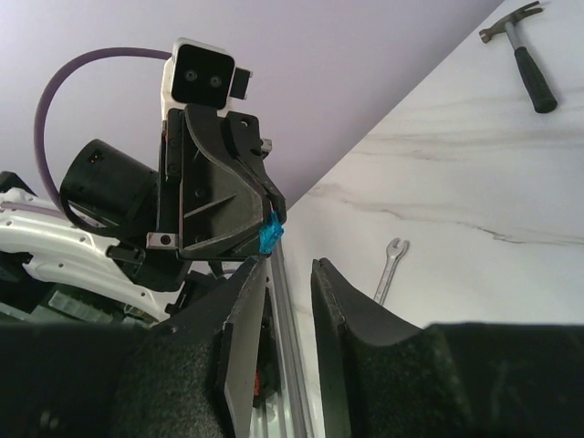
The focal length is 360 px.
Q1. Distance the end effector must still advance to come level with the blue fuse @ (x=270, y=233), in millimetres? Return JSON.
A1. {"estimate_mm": 15}

